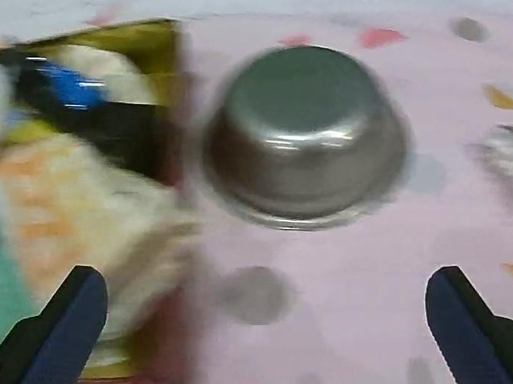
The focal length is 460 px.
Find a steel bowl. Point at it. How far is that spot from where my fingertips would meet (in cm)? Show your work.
Where the fingertips would meet: pixel (265, 265), depth ~ 13.1 cm
Steel bowl: pixel (304, 141), depth ~ 22.8 cm
Forward = object depth - fingertip depth = 22.8 - 13.1 = 9.7 cm
Right of the fingertips ~ 1.9 cm
Down from the fingertips ~ -3.8 cm
Straight-line distance = sqrt(forward**2 + right**2 + down**2) = sqrt(9.7**2 + 1.9**2 + (-3.8)**2) = 10.6 cm
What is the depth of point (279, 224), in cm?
23.9
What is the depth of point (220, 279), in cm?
21.9
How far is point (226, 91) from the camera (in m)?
0.258
